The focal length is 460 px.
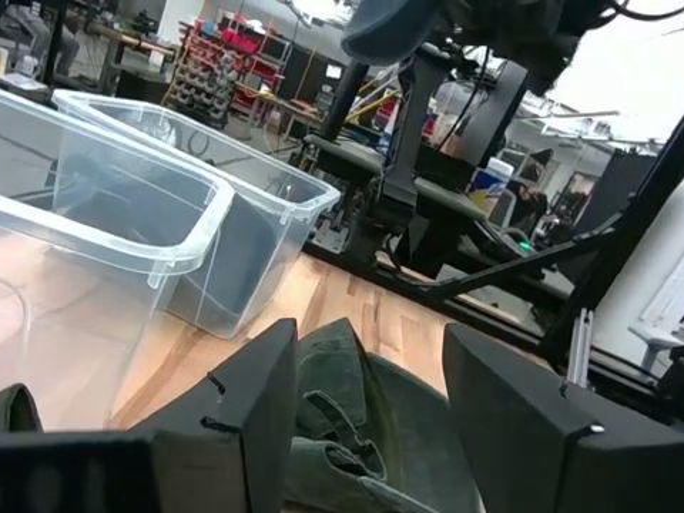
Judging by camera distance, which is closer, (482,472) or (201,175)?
(482,472)

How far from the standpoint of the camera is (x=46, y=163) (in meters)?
0.440

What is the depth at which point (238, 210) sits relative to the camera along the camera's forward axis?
1.414ft

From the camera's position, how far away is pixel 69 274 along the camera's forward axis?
0.236m

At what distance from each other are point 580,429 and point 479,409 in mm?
27

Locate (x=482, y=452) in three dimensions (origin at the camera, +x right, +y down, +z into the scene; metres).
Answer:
(0.026, 0.037, 0.087)

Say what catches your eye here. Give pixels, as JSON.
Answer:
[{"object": "green cap", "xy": [334, 411]}]

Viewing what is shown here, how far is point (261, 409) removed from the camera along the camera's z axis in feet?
0.224

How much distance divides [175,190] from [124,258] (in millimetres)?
221

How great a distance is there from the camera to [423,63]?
2.406ft

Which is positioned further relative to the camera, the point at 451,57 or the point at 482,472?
the point at 451,57

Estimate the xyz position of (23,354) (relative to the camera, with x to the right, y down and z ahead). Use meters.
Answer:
(-0.183, 0.056, 0.258)

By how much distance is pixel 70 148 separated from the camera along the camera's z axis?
17.21 inches

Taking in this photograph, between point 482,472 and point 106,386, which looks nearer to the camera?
point 482,472

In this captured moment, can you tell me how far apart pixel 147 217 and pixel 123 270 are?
22.6 centimetres

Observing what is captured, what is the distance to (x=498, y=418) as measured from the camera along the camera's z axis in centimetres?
8.0

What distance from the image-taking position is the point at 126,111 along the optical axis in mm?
536

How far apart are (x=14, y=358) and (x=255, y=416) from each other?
0.863 feet
